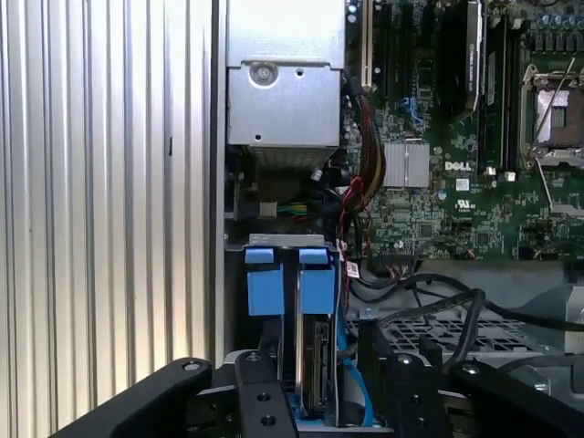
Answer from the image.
[request] Which one is deeper in the image, the point at column 317, row 369 or the surface at column 175, row 96? Tell me briefly.
[reply] The surface at column 175, row 96.
[request] The surface at column 365, row 64 — depth? Tell me briefly.
[reply] That's 33.2 centimeters.
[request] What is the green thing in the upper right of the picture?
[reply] A computer circuit board
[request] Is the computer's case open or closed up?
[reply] Open
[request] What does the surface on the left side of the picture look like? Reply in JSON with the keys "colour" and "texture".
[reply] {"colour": "silvery grey", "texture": "ridged"}
